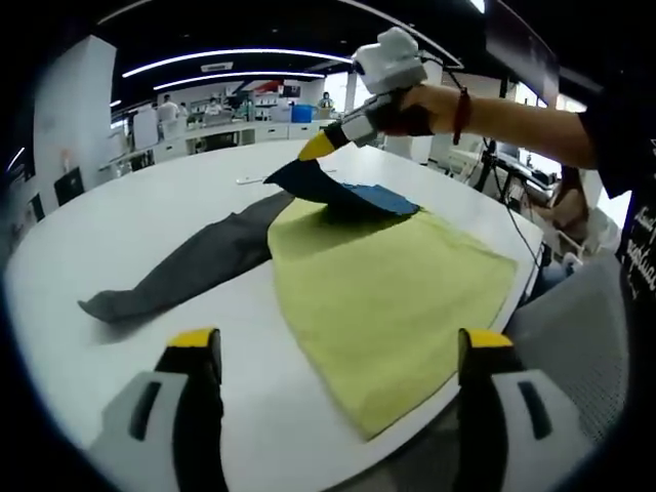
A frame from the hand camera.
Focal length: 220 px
Of the spot at pixel (218, 156) and the yellow-green template at (390, 298), which has the smaller depth? Use a full sentence.
In this photo, of the spot at pixel (218, 156) and the yellow-green template at (390, 298), the one closer to the camera is the yellow-green template at (390, 298).

Please determine whether the spot at pixel (438, 146) is closer to the camera than the dark grey garment at (205, 256).
No

what is distance of the spot at pixel (166, 216) to the camera
Give it in meters. Use a full sentence.
The distance from the camera to the spot at pixel (166, 216) is 0.351 m.

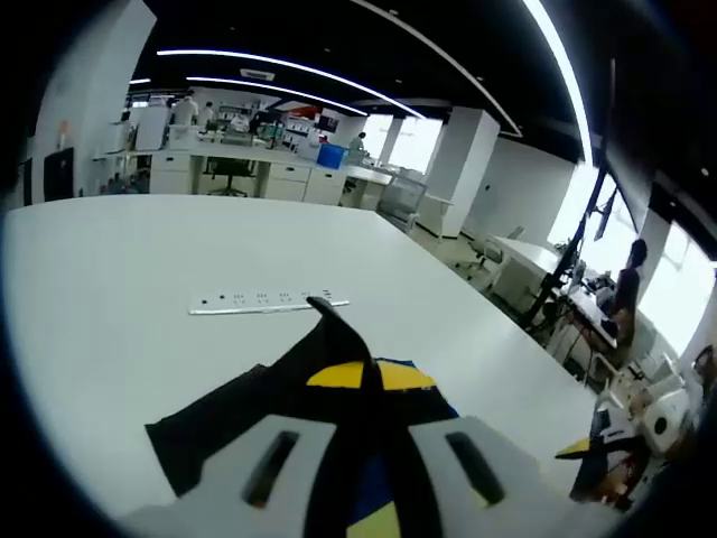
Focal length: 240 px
Of the spot at pixel (528, 183) and the spot at pixel (474, 225), which has the smaller depth? Use a full sentence.
In this photo, of the spot at pixel (528, 183) and the spot at pixel (474, 225), the one closer to the camera is the spot at pixel (528, 183).

Please determine whether the spot at pixel (276, 306) is closer to the camera than the spot at pixel (404, 192).
Yes

what is distance of the spot at pixel (542, 399) to the camera
Give it in meters. Use a full sentence.
The distance from the camera to the spot at pixel (542, 399) is 0.330 m.

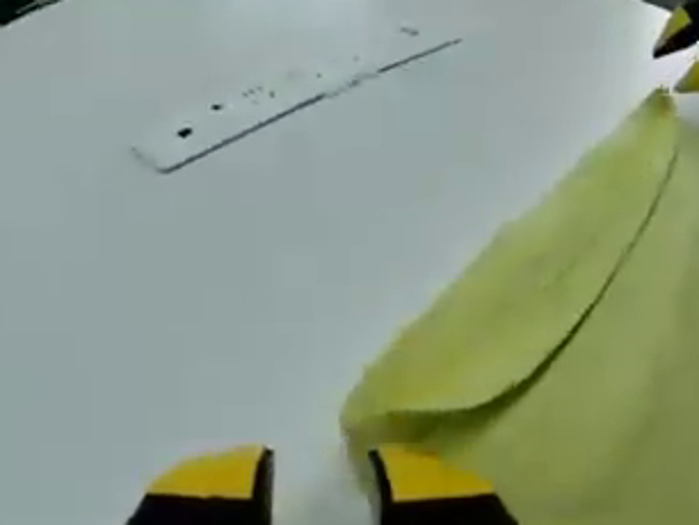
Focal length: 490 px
Of the spot at pixel (693, 505) and the yellow garment at (661, 332), which has the smaller depth? Use a full sentence.
In this photo, of the spot at pixel (693, 505) and the yellow garment at (661, 332), the one closer to the camera is the spot at pixel (693, 505).

Please determine whether the spot at pixel (556, 154) is closer to the camera than the spot at pixel (512, 375).
No

what is distance of the spot at pixel (512, 69) to the camera
Give it in meters. Use a full sentence.
The distance from the camera to the spot at pixel (512, 69) is 0.368 m.

